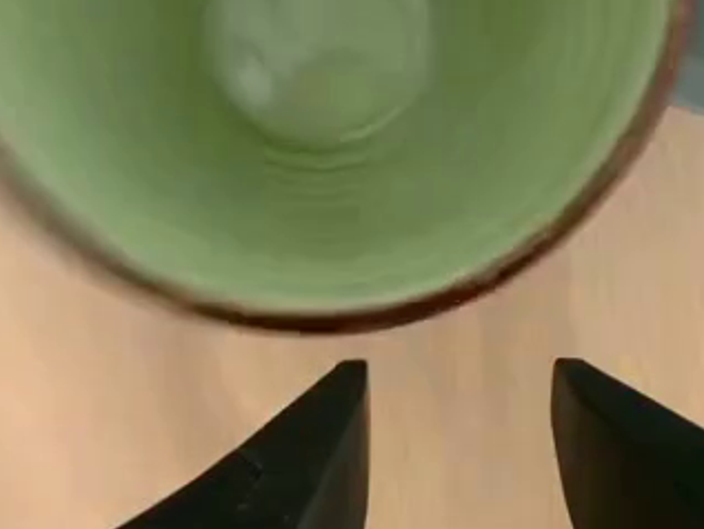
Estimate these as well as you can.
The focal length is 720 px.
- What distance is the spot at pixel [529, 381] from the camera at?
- 204 mm
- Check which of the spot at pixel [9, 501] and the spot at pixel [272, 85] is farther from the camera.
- the spot at pixel [9, 501]
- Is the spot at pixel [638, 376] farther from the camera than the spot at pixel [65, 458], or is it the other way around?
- the spot at pixel [65, 458]
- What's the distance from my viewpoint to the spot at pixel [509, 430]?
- 207 mm
